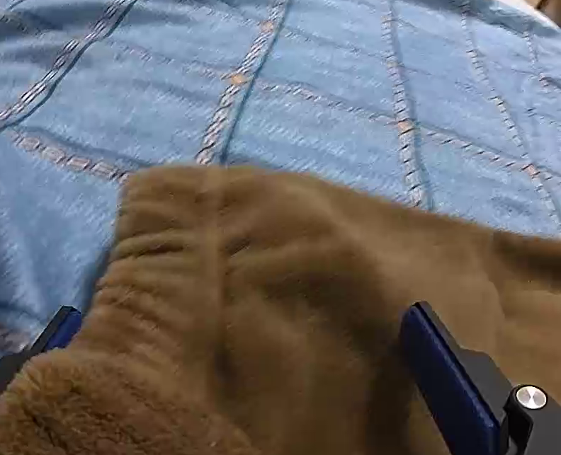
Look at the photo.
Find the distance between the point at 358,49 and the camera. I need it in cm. 40.8 centimetres
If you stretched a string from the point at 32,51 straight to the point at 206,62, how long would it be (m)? 0.139 metres
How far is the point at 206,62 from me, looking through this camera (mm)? 315 millimetres
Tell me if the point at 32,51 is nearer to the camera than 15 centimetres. no
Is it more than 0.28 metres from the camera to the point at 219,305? no
